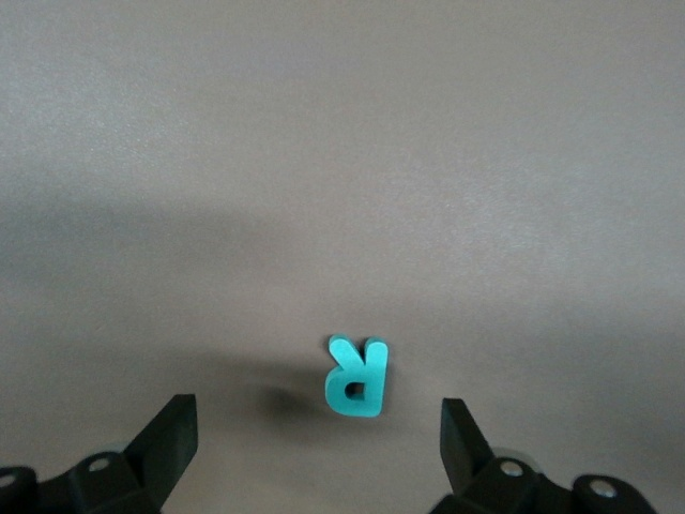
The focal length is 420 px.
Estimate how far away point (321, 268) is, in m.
0.180
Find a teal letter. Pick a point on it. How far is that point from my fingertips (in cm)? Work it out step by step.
Where the fingertips would meet: at (319, 418), depth ≈ 16.4 cm
Teal letter: at (365, 404), depth ≈ 17.9 cm
Forward = object depth - fingertip depth = 17.9 - 16.4 = 1.5 cm
Right of the fingertips ≈ 1.9 cm
Down from the fingertips ≈ -0.1 cm
Straight-line distance = sqrt(forward^2 + right^2 + down^2) = sqrt(1.5^2 + 1.9^2 + (-0.1)^2) = 2.4 cm
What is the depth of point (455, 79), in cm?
17.8
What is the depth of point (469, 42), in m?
0.178
